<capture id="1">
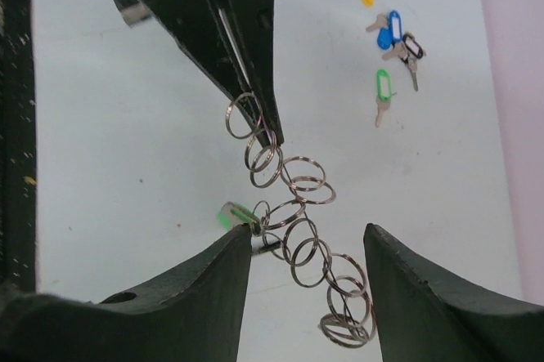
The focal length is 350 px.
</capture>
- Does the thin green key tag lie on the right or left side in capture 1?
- Right
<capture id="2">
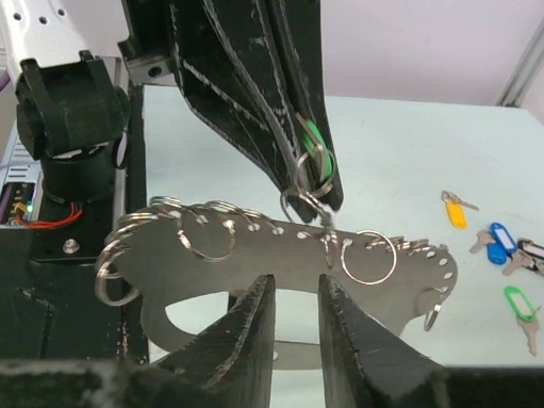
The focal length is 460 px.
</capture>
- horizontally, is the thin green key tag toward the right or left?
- Right
